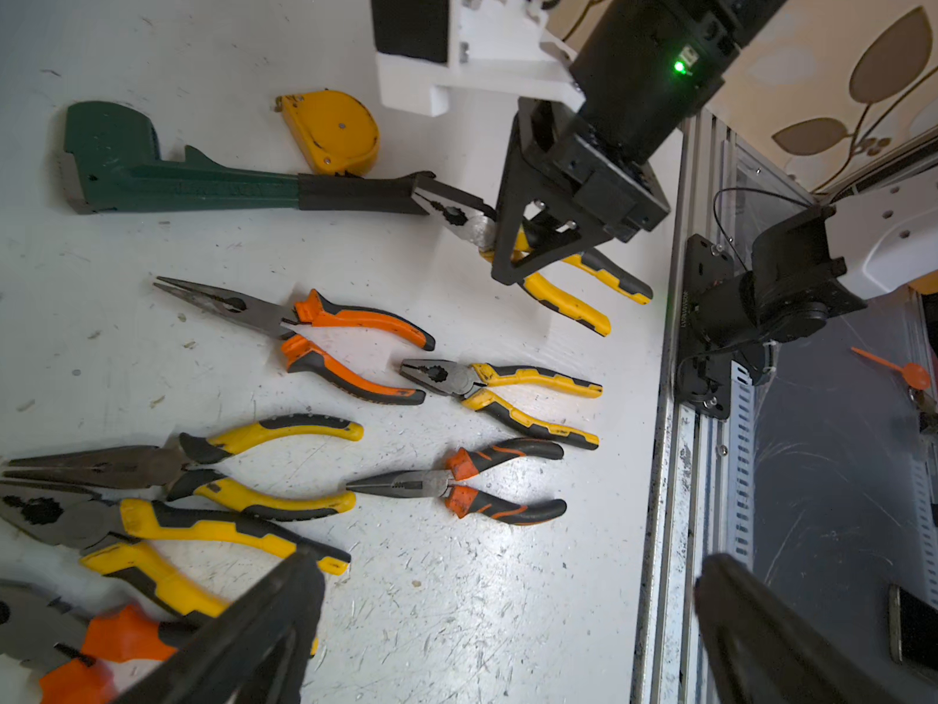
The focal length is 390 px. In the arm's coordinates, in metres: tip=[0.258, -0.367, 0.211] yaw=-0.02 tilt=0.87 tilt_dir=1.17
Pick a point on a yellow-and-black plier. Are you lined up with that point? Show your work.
Yellow-and-black plier: at (132, 465)
Going straight down, the gripper lands at: (393, 517)
Gap right in the image ≈ -0.139 m
Gap up in the image ≈ 0.028 m
Image right, in the arm's axes = (cos(yaw), sin(yaw)) = (cos(-0.02), sin(-0.02)) = (1.000, -0.020)
Image up, in the arm's axes = (-sin(yaw), cos(yaw)) = (0.020, 1.000)
Move = gap right × image right + gap up × image up = -0.139 × (1.000, -0.020) + 0.028 × (0.020, 1.000) = (-0.138, 0.031) m
Target = tip + move = (0.258, -0.367) + (-0.138, 0.031) = (0.120, -0.336) m
Length of the move = √((-0.138)² + 0.031²) = 0.141 m
Lined up (within 0.02 m)? 0.141 ≥ 0.02, so no
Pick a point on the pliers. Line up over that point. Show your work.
Pliers: at (268, 318)
Going straight down, the gripper lands at: (393, 517)
Gap right in the image ≈ -0.089 m
Gap up in the image ≈ 0.112 m
Image right, in the arm's axes = (cos(yaw), sin(yaw)) = (cos(-0.02), sin(-0.02)) = (1.000, -0.020)
Image up, in the arm's axes = (-sin(yaw), cos(yaw)) = (0.020, 1.000)
Move = gap right × image right + gap up × image up = -0.089 × (1.000, -0.020) + 0.112 × (0.020, 1.000) = (-0.087, 0.114) m
Target = tip + move = (0.258, -0.367) + (-0.087, 0.114) = (0.171, -0.253) m
Length of the move = √((-0.087)² + 0.114²) = 0.143 m
Lined up to begin with (within 0.02 m)? 0.143 ≥ 0.02, so no
